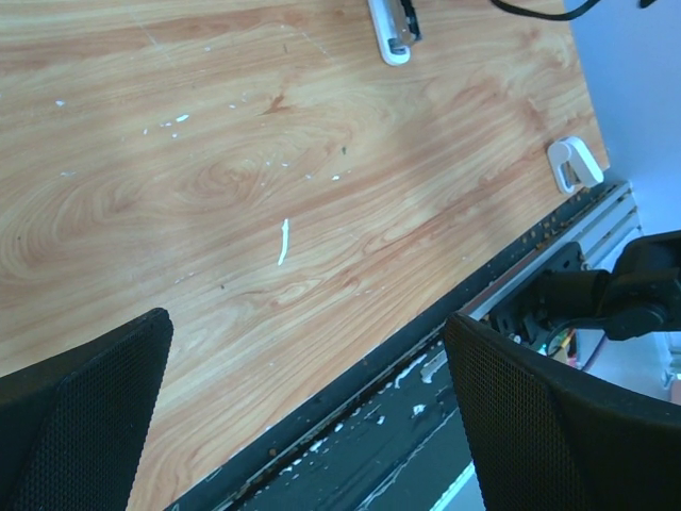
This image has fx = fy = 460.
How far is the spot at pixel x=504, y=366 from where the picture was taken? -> About 4.1 inches.
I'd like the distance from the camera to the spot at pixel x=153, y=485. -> About 10.2 inches.
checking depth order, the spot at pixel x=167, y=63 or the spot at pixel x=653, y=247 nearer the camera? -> The spot at pixel x=167, y=63.
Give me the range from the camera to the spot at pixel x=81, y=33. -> About 10.0 inches.
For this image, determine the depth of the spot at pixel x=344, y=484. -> About 13.4 inches.
